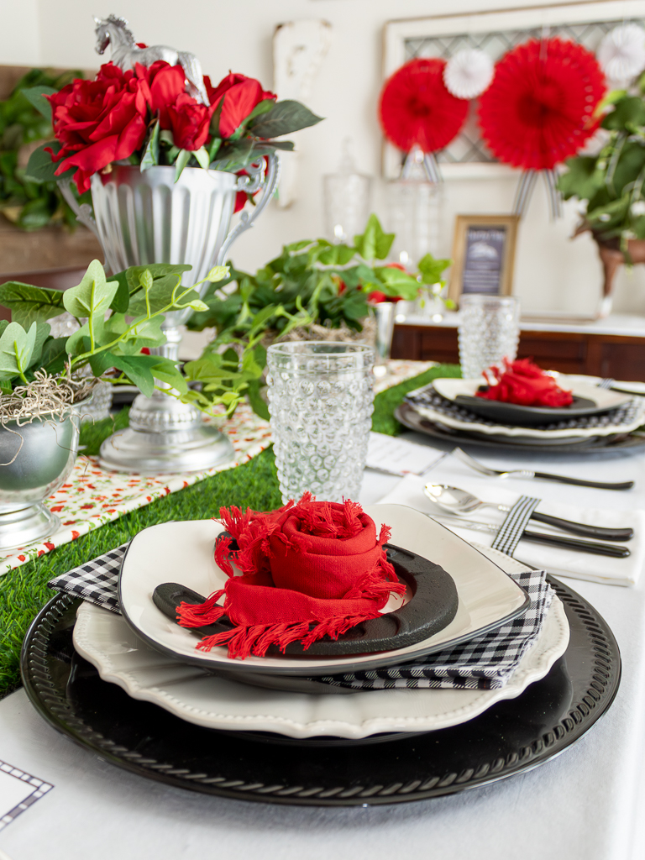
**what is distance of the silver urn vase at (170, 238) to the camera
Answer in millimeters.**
1079 mm

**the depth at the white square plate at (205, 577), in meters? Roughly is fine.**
0.71 m

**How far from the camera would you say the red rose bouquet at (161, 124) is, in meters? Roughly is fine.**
1.02 m

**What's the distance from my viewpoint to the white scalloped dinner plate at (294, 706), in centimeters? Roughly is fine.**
59 cm

